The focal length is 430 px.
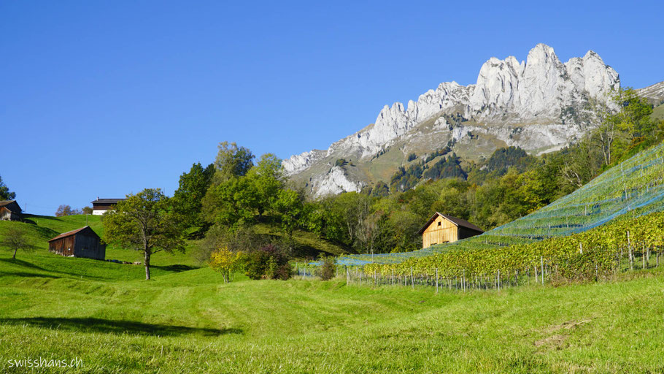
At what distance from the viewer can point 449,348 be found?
11.1 m

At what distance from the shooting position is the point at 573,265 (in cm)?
2403

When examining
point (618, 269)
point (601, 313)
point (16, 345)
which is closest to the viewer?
point (16, 345)

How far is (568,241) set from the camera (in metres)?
28.0

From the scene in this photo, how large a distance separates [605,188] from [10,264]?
2584 inches

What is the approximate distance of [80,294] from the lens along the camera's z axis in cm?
3484

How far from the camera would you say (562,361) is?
9.05 m

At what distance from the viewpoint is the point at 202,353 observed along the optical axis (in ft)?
28.8

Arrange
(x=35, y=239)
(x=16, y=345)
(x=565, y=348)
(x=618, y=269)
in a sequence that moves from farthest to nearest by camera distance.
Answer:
(x=35, y=239) → (x=618, y=269) → (x=565, y=348) → (x=16, y=345)

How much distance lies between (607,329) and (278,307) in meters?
20.3

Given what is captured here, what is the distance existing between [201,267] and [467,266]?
44.8 metres

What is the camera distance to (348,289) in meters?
36.9

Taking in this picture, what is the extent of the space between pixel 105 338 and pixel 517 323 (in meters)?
12.5

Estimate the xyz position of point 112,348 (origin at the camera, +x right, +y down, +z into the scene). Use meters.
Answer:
(-4.07, 2.99, 8.02)

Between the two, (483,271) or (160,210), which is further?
(160,210)

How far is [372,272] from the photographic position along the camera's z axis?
136ft

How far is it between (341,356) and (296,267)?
144 ft

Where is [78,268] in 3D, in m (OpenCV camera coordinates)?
(-32.18, 10.33, 55.03)

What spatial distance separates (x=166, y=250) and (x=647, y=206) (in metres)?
53.1

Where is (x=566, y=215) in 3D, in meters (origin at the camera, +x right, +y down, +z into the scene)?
(26.39, 3.16, 48.78)

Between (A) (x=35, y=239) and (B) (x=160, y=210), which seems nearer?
(B) (x=160, y=210)

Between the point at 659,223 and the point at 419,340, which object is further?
the point at 659,223

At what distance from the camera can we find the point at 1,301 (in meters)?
26.9
